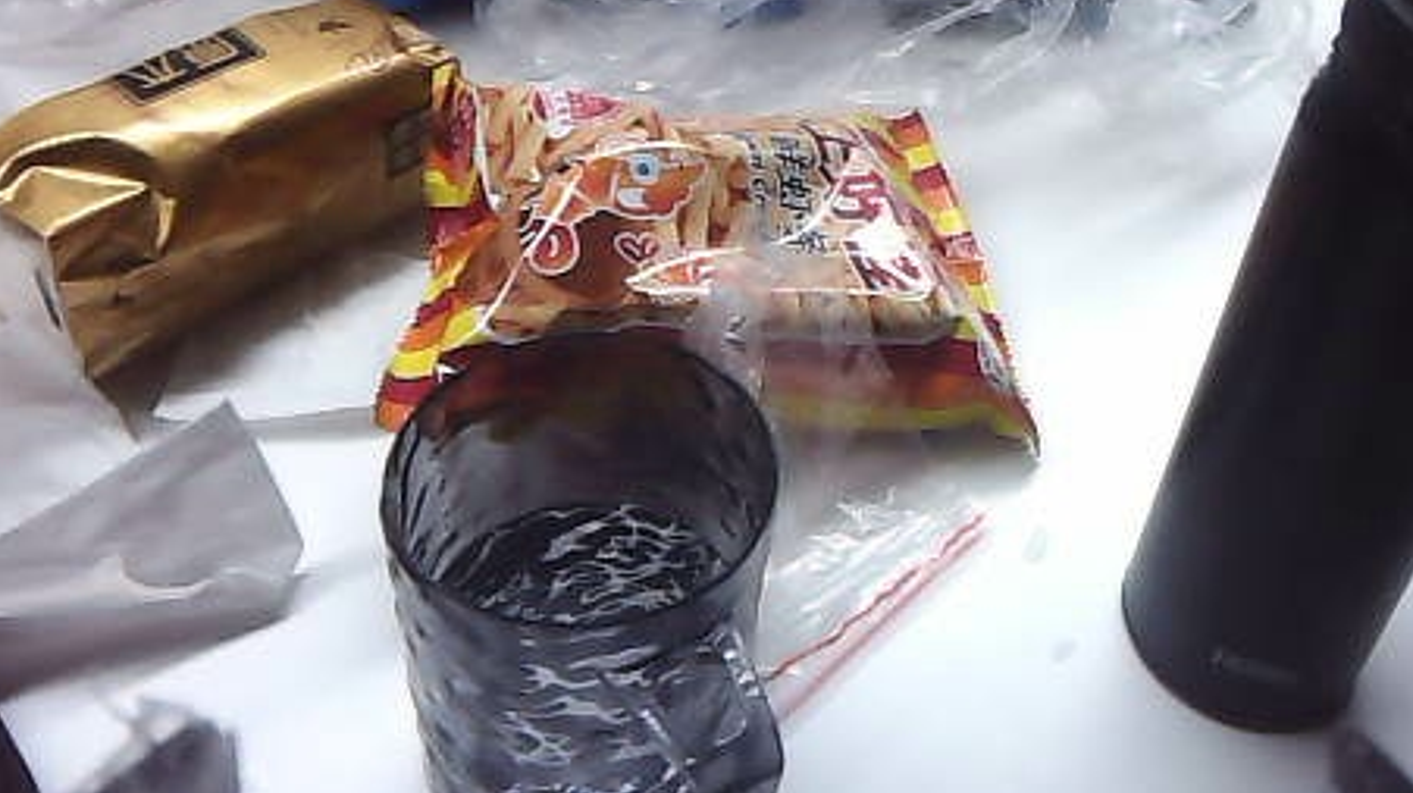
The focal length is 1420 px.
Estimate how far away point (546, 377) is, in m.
0.309
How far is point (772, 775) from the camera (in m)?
0.256
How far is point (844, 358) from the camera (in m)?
0.394
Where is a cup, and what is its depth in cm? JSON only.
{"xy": [581, 487], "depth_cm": 33.2}
